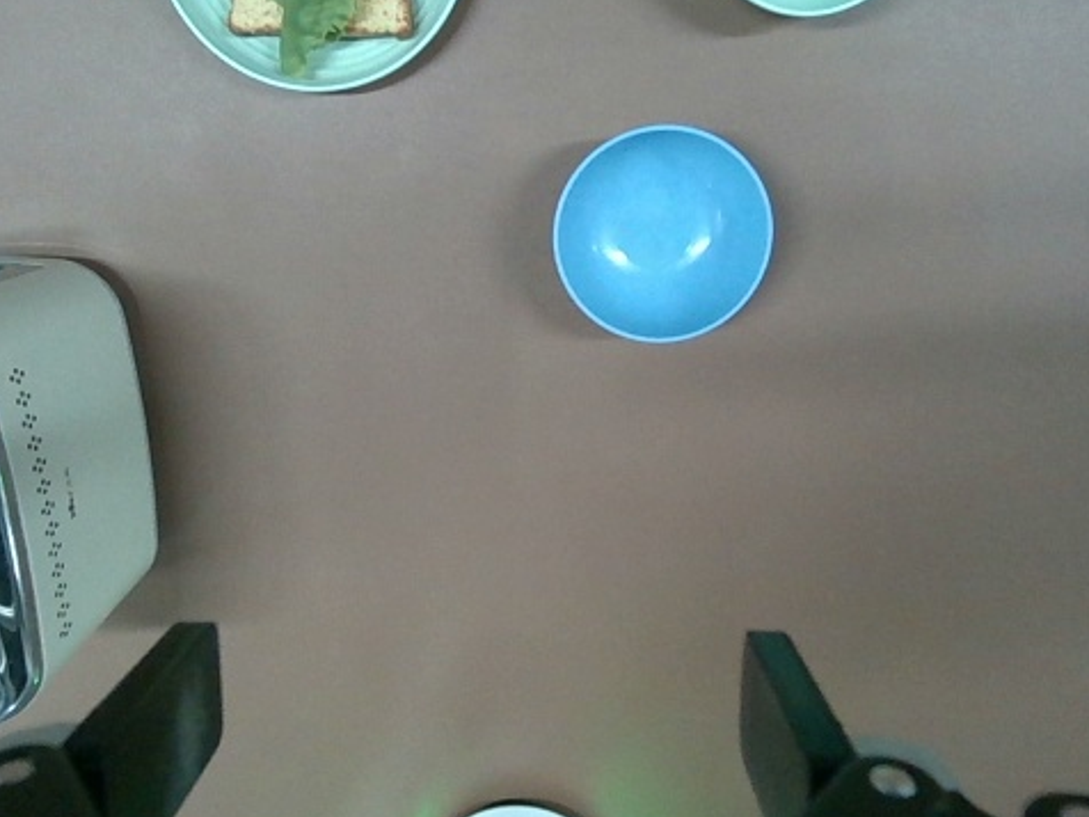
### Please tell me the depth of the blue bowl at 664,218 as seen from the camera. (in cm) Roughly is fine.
59 centimetres

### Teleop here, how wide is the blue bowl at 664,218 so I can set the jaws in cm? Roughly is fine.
14 centimetres

